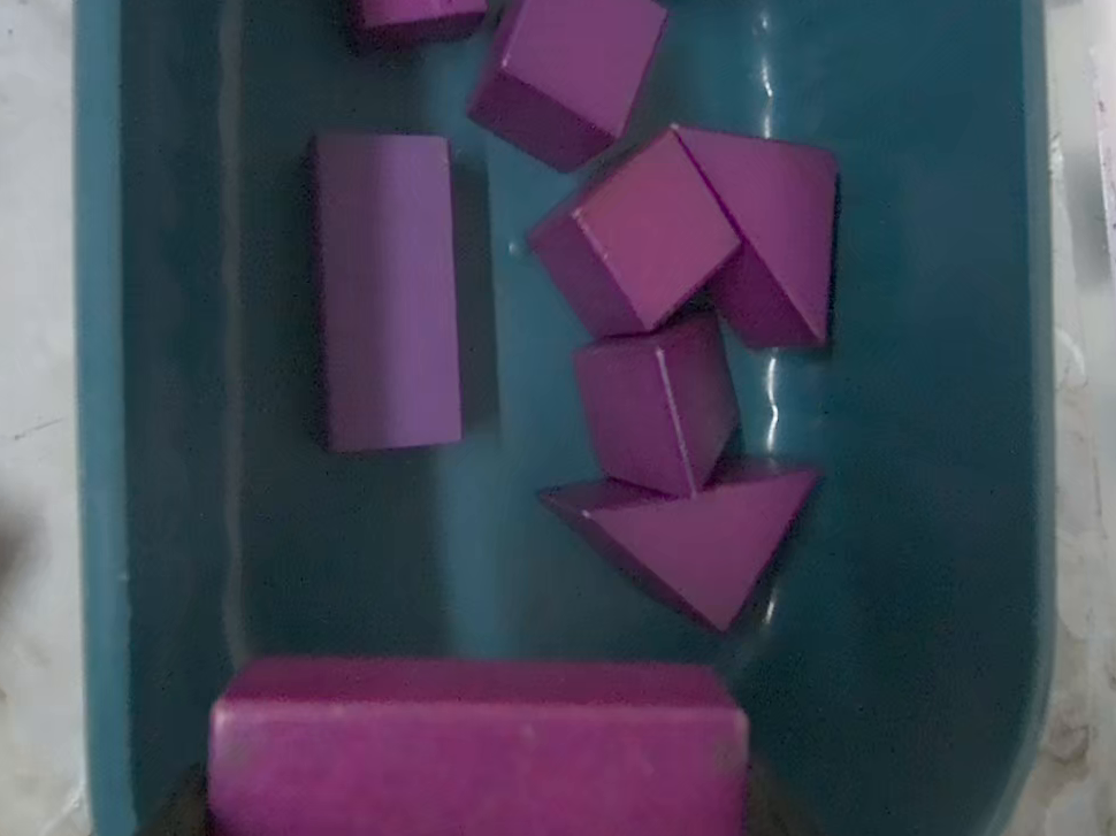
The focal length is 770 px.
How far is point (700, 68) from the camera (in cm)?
19.5
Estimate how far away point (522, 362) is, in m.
0.182
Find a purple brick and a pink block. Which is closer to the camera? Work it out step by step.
Purple brick: at (474, 822), depth ~ 8.5 cm
Pink block: at (635, 238), depth ~ 15.8 cm
Compare the depths: 8.5 < 15.8
Closer to the camera: purple brick
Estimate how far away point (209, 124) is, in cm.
15.7
